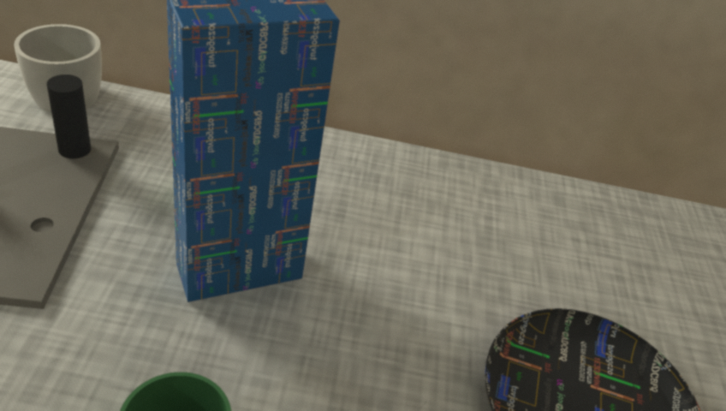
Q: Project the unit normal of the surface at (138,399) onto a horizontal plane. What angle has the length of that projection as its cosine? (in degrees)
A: 1
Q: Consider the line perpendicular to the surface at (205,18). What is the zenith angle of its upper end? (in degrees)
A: 0
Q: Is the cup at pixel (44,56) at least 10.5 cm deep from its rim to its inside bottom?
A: No.
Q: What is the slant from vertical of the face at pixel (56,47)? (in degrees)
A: 4
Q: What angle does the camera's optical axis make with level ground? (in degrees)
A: 41
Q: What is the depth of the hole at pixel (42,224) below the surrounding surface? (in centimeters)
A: 0.4
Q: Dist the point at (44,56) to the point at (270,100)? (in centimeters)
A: 37.4
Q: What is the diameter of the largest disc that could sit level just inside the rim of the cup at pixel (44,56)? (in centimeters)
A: 6.7
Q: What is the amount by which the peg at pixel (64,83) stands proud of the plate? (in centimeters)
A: 6.9
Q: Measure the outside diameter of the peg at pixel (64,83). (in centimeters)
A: 2.8
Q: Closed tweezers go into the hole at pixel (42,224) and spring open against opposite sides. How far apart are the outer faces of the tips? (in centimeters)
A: 1.7
